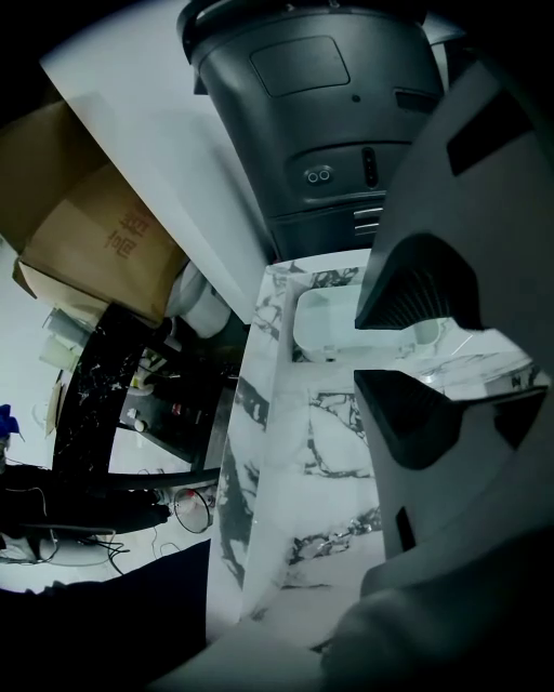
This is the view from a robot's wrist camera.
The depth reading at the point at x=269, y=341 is 0.131 m.
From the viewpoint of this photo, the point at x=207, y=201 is 0.363 m away.
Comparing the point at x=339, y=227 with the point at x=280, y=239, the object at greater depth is the point at x=280, y=239.
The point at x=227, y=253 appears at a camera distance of 0.469 m.
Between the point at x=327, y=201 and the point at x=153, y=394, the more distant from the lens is the point at x=153, y=394.
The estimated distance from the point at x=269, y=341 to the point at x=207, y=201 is 0.514 m.
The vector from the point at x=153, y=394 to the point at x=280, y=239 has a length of 1.002 m.
